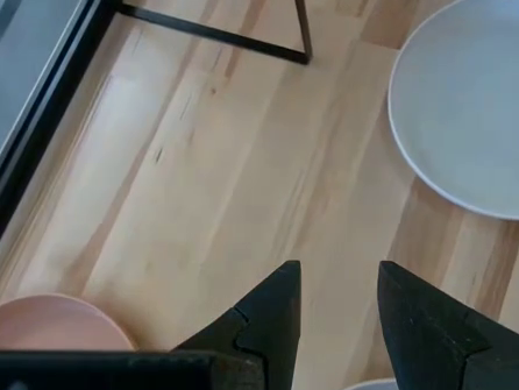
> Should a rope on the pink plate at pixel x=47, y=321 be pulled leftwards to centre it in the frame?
no
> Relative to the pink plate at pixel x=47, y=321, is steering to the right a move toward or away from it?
away from
